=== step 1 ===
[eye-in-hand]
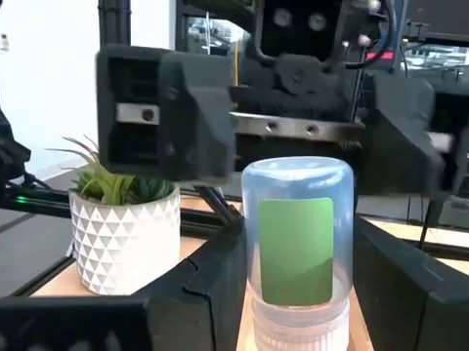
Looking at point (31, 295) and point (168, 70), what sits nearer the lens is point (168, 70).
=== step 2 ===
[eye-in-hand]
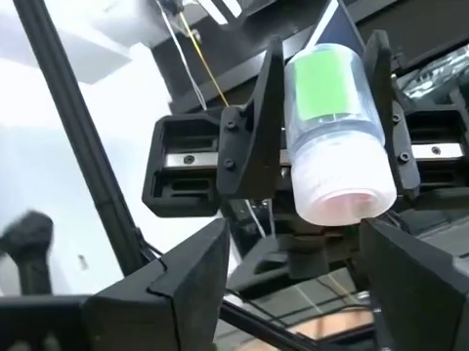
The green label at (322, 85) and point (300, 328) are 56.4 cm apart.
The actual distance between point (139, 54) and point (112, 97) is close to 61.4 cm.
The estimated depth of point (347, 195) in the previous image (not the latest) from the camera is 9.1 cm.
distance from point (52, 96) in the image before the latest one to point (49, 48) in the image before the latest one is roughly 35.8 cm
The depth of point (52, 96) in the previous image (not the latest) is 266.5 cm.
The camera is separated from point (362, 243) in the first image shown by 8.4 cm.
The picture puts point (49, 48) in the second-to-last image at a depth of 258.1 cm.
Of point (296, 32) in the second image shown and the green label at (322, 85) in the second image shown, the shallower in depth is the green label at (322, 85) in the second image shown.
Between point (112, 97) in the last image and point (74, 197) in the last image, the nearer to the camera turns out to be point (74, 197) in the last image.
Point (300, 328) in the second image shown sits 58.1 cm from the camera.
